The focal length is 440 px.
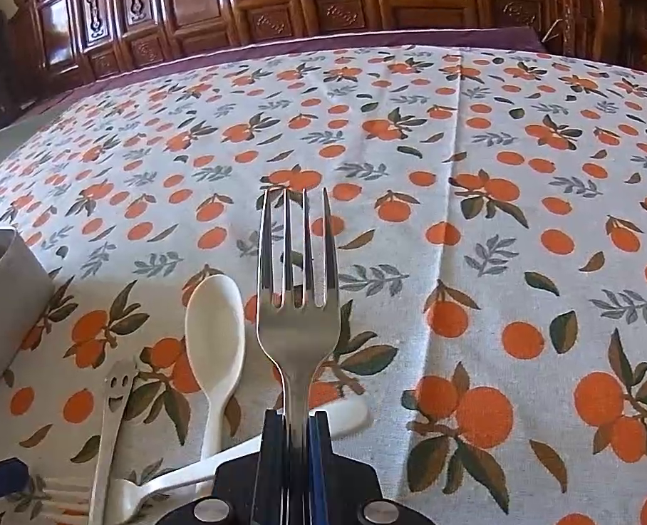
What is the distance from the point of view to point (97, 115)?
1.975 ft

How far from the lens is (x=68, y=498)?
0.515ft

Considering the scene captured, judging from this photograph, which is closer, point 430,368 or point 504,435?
point 504,435

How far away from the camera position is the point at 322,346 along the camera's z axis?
13.6 centimetres

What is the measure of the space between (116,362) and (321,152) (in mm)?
222

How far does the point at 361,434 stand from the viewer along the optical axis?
16.6cm

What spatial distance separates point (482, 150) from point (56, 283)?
0.333 m

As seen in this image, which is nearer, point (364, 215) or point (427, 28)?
point (364, 215)

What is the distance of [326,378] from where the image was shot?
189 mm

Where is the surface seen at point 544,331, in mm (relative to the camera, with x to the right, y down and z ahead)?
(105, 30, 187)

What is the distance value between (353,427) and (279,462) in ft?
0.274

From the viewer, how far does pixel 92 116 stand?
609 millimetres

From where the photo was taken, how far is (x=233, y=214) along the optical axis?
0.980ft

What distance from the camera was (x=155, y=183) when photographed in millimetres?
361

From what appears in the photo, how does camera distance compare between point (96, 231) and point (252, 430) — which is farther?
point (96, 231)

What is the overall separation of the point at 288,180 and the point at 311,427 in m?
0.234

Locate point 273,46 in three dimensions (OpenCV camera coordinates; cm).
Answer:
(-12.6, -60.2, 110.8)
